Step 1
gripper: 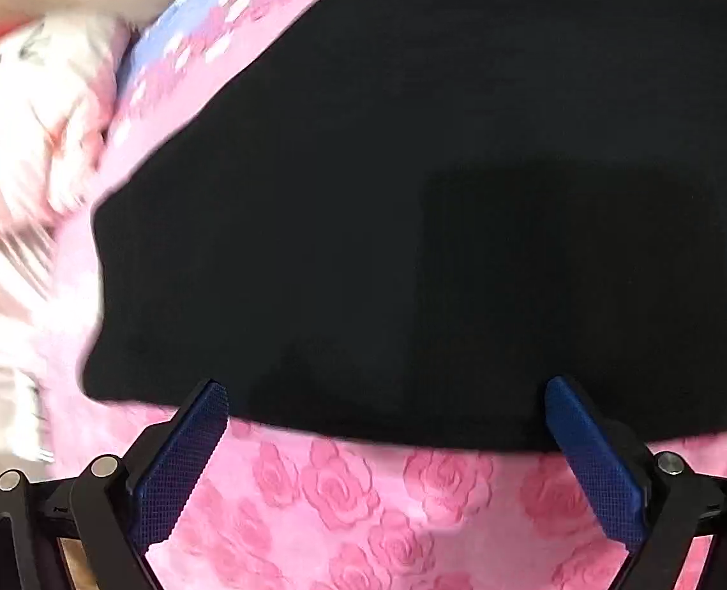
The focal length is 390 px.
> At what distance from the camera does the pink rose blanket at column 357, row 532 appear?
around 14.9 centimetres
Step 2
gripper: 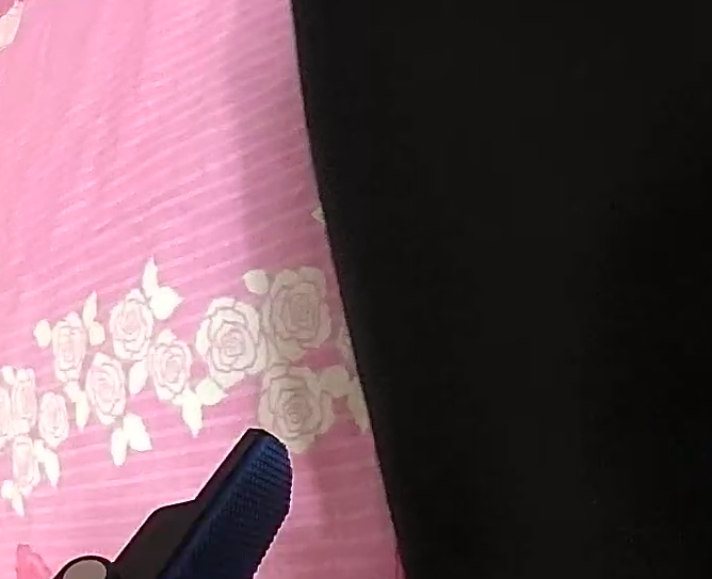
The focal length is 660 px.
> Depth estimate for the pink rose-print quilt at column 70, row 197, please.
around 26.3 centimetres
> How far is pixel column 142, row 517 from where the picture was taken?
around 21.6 centimetres
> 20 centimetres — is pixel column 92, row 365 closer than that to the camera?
no
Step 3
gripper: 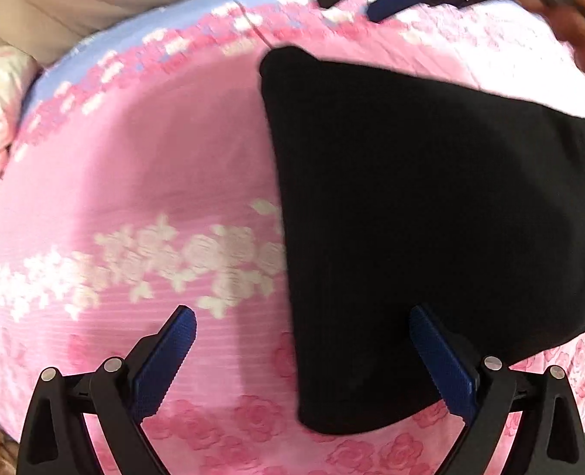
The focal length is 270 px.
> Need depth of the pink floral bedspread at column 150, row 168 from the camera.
around 20.1 centimetres
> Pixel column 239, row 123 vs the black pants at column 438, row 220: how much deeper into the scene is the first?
around 6.2 centimetres
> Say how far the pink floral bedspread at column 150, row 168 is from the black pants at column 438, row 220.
around 22.1 centimetres
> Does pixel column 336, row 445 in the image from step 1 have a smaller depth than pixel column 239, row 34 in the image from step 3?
yes
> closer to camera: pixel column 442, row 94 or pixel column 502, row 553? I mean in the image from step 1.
pixel column 502, row 553
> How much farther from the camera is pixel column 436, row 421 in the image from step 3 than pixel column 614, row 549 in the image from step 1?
3.7 centimetres
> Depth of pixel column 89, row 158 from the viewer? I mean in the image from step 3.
around 21.7 centimetres
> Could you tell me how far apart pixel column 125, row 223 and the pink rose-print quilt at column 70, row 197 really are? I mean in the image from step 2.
around 4.4 centimetres
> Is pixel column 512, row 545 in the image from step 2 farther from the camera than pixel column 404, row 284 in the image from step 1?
no
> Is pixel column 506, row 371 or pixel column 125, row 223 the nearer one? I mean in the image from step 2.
pixel column 506, row 371
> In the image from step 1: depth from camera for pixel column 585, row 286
around 11.4 centimetres
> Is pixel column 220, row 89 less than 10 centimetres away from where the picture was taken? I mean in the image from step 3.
no
